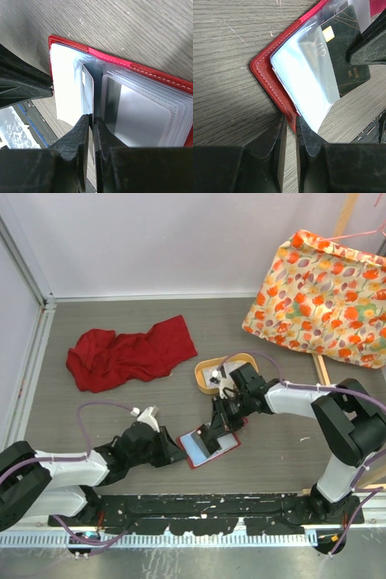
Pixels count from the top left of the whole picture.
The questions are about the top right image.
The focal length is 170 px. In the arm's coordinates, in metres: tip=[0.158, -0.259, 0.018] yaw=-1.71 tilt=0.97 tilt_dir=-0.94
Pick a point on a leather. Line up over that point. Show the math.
Leather: at (290, 120)
Going straight down, the gripper lands at: (284, 116)
Offset right in the picture ≈ 0.003 m
Offset up in the picture ≈ -0.004 m
Picture right, in the arm's axes = (cos(yaw), sin(yaw)) = (cos(-1.71), sin(-1.71)) = (-0.139, -0.990)
Picture up, in the arm's axes = (-sin(yaw), cos(yaw)) = (0.990, -0.139)
Move = offset right × picture right + offset up × picture up = 0.003 × (-0.139, -0.990) + (-0.004) × (0.990, -0.139) = (-0.004, -0.002) m
New position = tip + move = (0.158, -0.259) + (-0.004, -0.002) = (0.154, -0.261) m
Length of the move = √((-0.004)² + (-0.002)²) = 0.004 m
Lined up before the move (within 0.02 m)? 0.004 < 0.02, so yes
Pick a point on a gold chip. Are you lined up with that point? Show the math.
Gold chip: at (328, 34)
Going straight down, the gripper lands at: (284, 116)
Offset right in the picture ≈ 0.032 m
Offset up in the picture ≈ 0.069 m
Picture right, in the arm's axes = (cos(yaw), sin(yaw)) = (cos(-1.71), sin(-1.71)) = (-0.139, -0.990)
Picture up, in the arm's axes = (-sin(yaw), cos(yaw)) = (0.990, -0.139)
Move = offset right × picture right + offset up × picture up = 0.032 × (-0.139, -0.990) + 0.069 × (0.990, -0.139) = (0.064, -0.041) m
New position = tip + move = (0.158, -0.259) + (0.064, -0.041) = (0.222, -0.300) m
Length of the move = √(0.064² + (-0.041)²) = 0.076 m
Lined up (within 0.02 m)? 0.076 ≥ 0.02, so no
